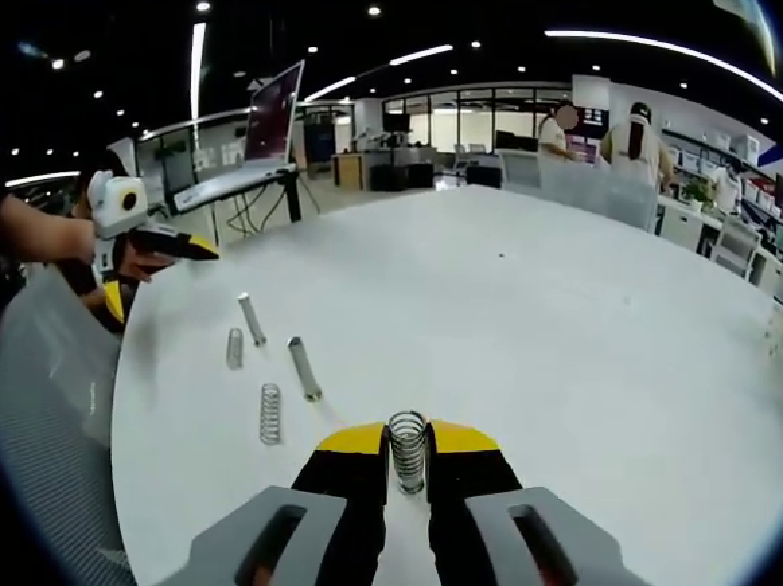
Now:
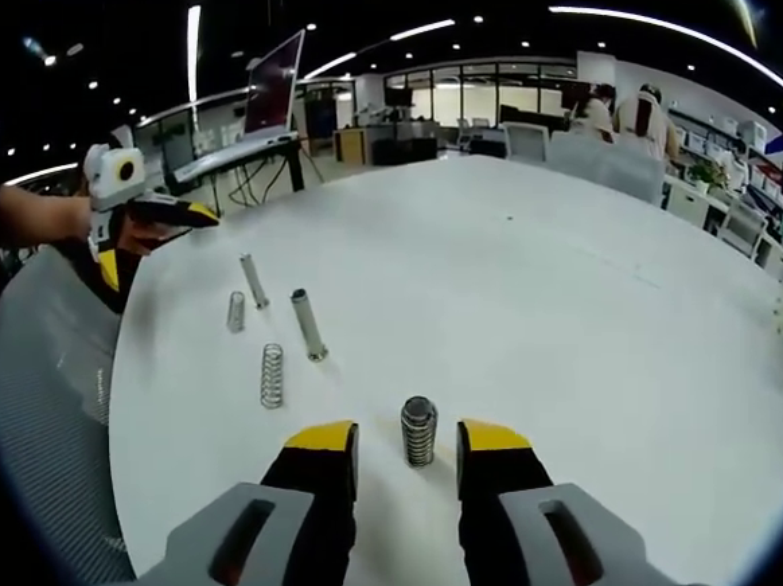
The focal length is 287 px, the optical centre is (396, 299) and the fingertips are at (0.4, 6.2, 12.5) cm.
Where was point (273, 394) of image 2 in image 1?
[271, 431]
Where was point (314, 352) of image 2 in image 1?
[309, 393]
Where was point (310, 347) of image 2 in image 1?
[305, 388]
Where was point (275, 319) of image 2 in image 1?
[272, 357]
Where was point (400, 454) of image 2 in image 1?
[393, 482]
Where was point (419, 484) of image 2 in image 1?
[409, 506]
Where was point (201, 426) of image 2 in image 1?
[202, 457]
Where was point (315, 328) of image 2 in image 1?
[311, 373]
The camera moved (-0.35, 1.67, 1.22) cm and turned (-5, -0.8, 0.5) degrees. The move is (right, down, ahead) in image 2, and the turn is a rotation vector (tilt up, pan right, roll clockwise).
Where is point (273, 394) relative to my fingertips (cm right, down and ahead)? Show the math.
Match in image 1: (271, 431)
Lens distortion: too large to triangulate
Estimated depth: about 18.3 cm
Right of the camera: about -8.8 cm
Down from the camera: about 6.8 cm
Offset = (right, down, depth) - fingertips = (-8.8, 6.8, 18.3) - (0.4, 6.2, 12.5) = (-9.2, 0.6, 5.8) cm
Is that point where the fingertips would close? no
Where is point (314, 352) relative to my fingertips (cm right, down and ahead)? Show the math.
Match in image 1: (309, 393)
Lens distortion: too large to triangulate
Estimated depth: about 20.9 cm
Right of the camera: about -6.3 cm
Down from the camera: about 4.0 cm
Offset = (right, down, depth) - fingertips = (-6.3, 4.0, 20.9) - (0.4, 6.2, 12.5) = (-6.7, -2.2, 8.4) cm
Is that point where the fingertips would close? no
